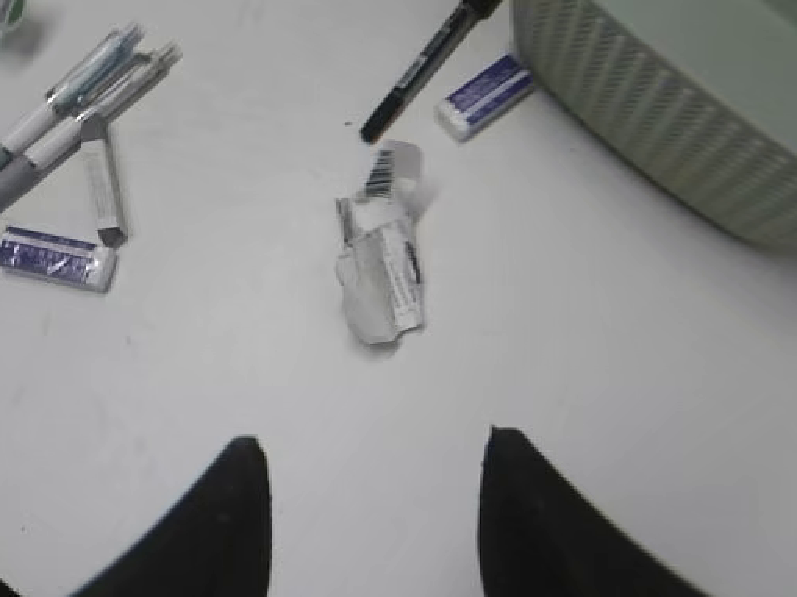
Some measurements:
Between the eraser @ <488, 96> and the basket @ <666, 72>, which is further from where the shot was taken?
The eraser.
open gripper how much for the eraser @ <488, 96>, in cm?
Around 2.3 centimetres, I'd say.
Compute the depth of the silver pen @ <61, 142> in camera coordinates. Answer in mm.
About 368 millimetres.
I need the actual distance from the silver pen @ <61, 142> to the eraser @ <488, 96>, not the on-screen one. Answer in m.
It comes to 0.207 metres.
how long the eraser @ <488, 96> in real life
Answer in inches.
It comes to about 2.0 inches.
